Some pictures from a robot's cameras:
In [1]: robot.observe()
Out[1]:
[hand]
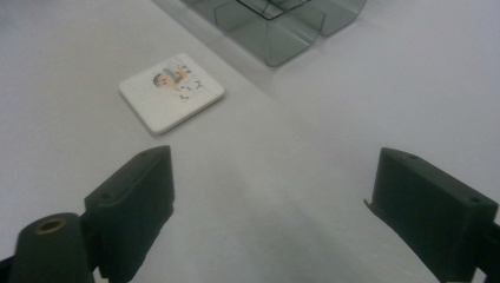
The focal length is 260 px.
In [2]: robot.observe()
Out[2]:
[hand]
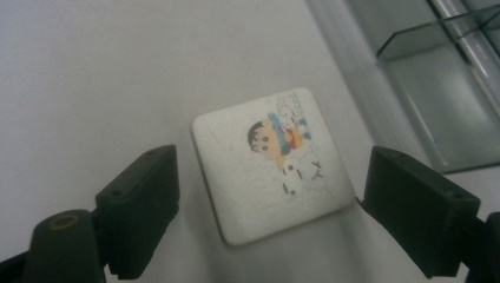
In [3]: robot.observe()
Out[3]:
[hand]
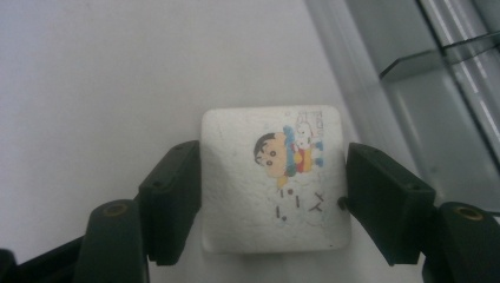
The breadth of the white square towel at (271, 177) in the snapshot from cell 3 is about five centimetres.
